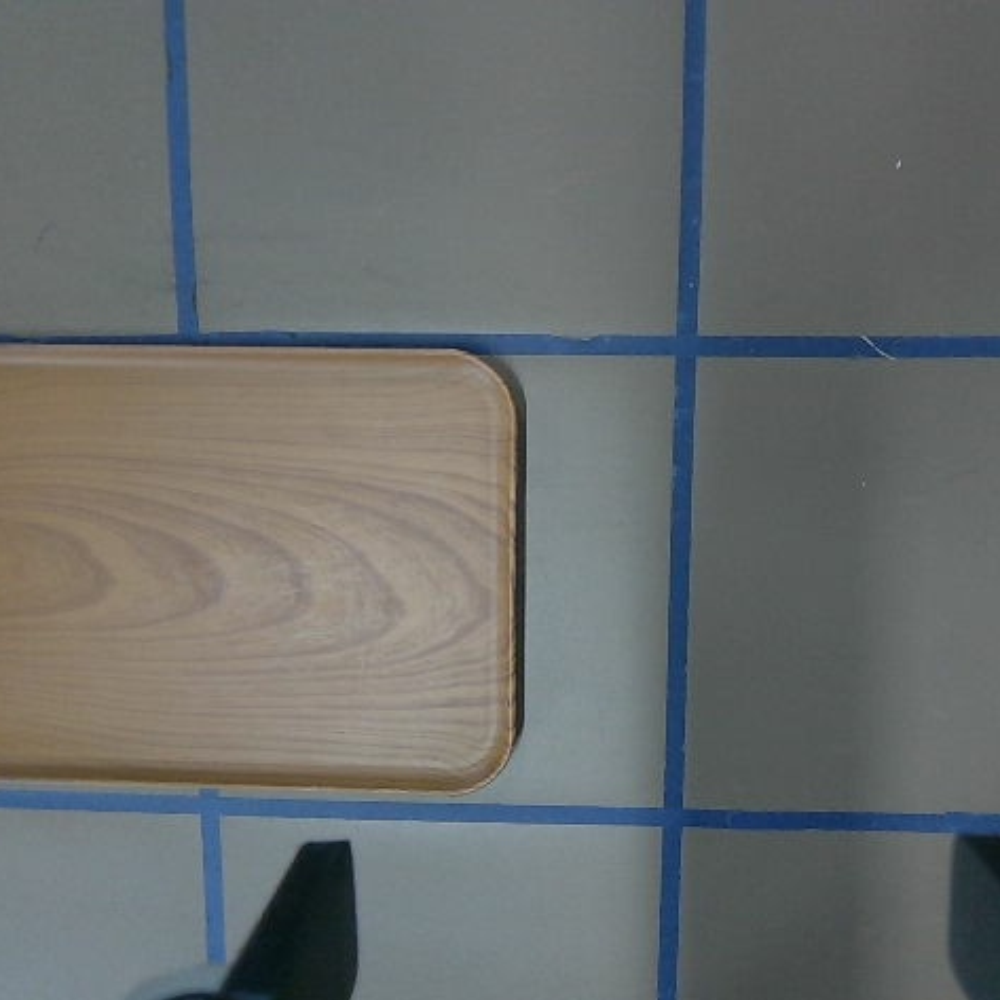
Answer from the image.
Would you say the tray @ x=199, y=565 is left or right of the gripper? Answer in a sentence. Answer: With the gripper as reference, the tray @ x=199, y=565 sits to the left.
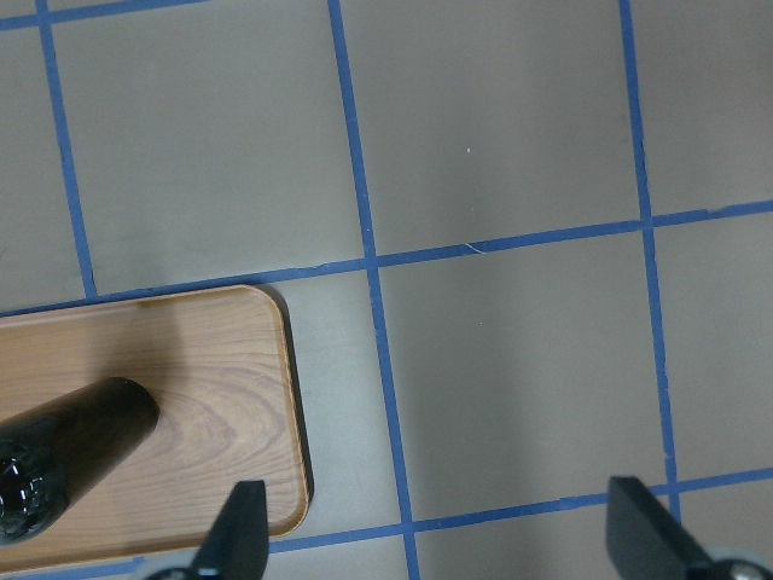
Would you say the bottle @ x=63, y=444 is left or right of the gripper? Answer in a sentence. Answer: With the gripper as reference, the bottle @ x=63, y=444 sits to the left.
